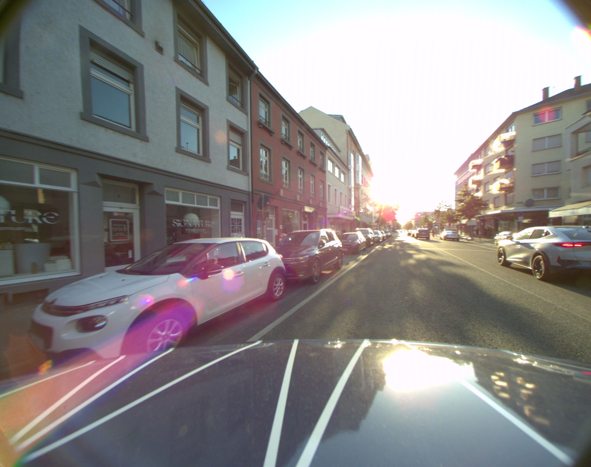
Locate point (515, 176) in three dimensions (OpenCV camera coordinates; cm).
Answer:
(2817, -766, 2670)

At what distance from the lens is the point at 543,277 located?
5.85 m

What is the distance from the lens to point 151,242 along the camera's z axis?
21.3ft

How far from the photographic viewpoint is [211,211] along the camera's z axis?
27.7 feet

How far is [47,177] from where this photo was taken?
4596 millimetres

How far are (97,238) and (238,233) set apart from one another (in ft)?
17.8

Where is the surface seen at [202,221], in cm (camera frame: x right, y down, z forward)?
(-444, -67, 974)

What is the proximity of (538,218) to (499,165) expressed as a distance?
800 cm

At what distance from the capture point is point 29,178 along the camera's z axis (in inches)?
171

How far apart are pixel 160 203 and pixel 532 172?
39.3m

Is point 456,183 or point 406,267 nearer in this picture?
point 406,267

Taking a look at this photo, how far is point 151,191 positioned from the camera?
639cm

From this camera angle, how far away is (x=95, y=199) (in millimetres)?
5331

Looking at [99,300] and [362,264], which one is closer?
[99,300]

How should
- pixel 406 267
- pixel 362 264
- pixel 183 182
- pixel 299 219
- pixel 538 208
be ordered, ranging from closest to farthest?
pixel 183 182 → pixel 406 267 → pixel 362 264 → pixel 299 219 → pixel 538 208

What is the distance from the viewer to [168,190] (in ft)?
22.4

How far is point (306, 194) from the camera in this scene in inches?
655

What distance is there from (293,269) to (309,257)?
66cm

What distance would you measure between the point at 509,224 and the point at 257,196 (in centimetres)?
4080

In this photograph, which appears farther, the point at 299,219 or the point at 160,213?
the point at 299,219

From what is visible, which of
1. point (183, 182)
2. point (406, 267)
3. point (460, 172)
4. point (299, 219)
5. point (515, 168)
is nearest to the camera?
point (183, 182)

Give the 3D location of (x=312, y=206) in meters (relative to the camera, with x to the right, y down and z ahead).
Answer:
(1.29, -2.42, 17.46)

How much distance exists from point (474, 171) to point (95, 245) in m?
56.1
